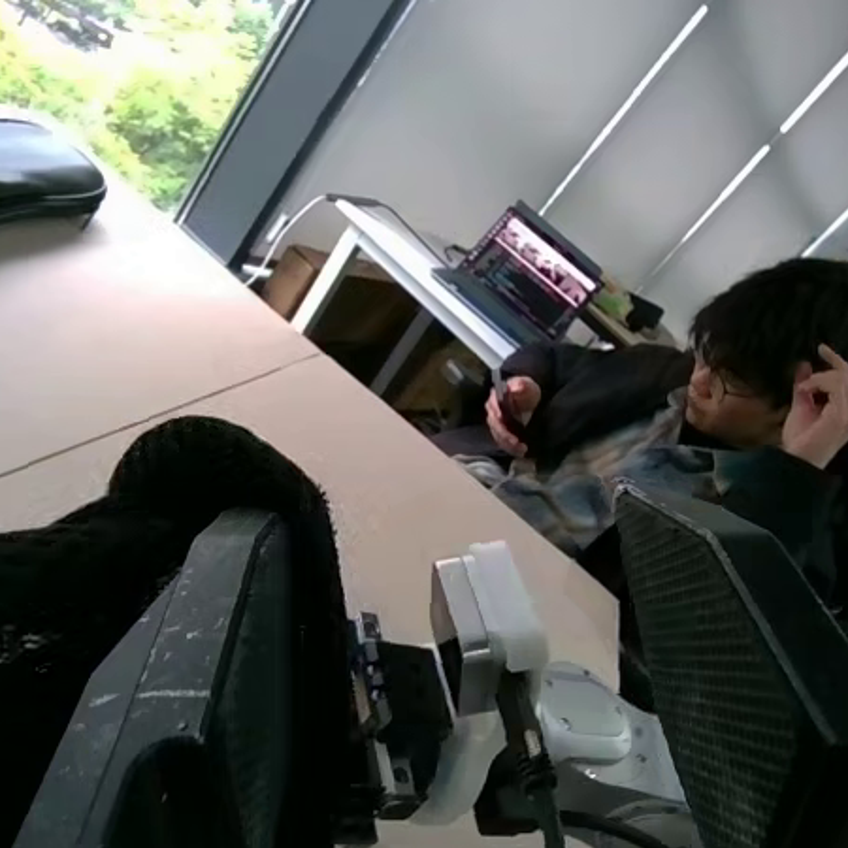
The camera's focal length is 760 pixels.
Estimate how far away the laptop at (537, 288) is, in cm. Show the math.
True size ~ 28.9 cm
Edge pixels: (481, 240), (572, 319)
Size in pixels = sqrt((572 - 481)**2 + (319 - 240)**2) = 121 px
Distance from the camera = focal length * true size / size in pixels = 760 * 28.9 / 121 = 181.5 cm
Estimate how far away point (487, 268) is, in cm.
181.7
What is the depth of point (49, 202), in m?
0.573
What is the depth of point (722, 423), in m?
1.082
